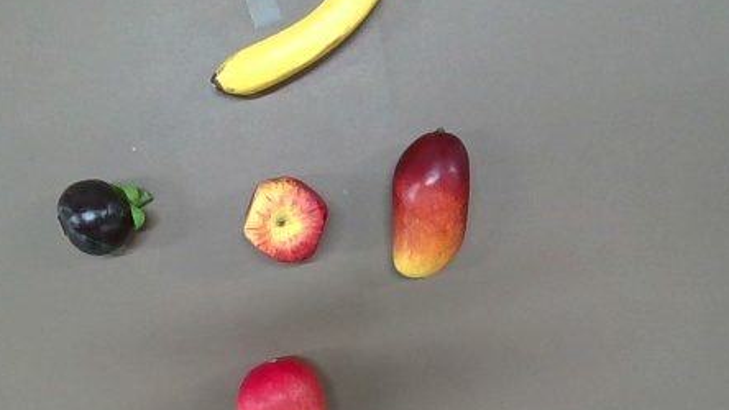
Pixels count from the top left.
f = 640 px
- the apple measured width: 63 millimeters
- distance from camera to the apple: 506 millimeters
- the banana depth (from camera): 502 millimeters
